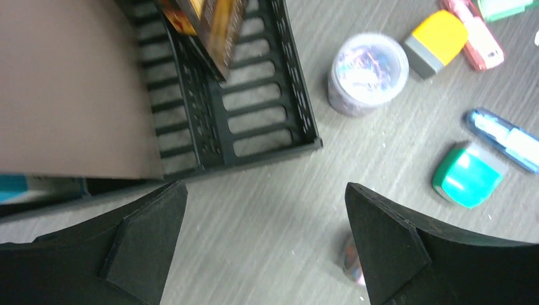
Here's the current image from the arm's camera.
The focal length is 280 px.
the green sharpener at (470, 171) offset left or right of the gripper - 18 cm to the right
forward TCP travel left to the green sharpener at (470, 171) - 6 cm
